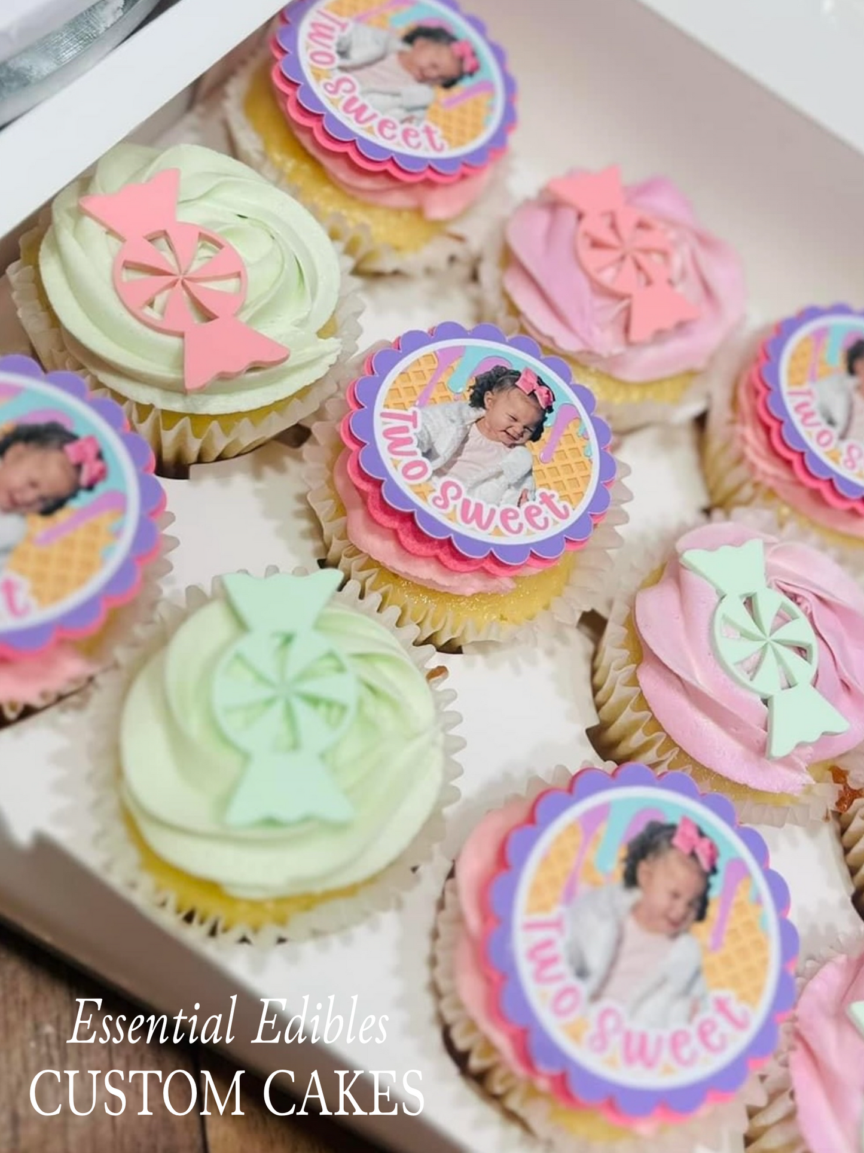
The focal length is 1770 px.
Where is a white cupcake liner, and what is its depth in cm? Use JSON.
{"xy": [128, 853], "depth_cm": 33.8}
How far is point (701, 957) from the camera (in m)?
0.341
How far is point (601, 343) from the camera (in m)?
0.423
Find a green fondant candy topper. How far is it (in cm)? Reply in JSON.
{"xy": [284, 701], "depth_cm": 33.6}
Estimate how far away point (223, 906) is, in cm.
33.8
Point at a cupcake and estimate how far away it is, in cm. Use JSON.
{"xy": [273, 758], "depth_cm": 33.0}
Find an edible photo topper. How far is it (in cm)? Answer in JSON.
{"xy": [641, 945], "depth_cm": 33.7}
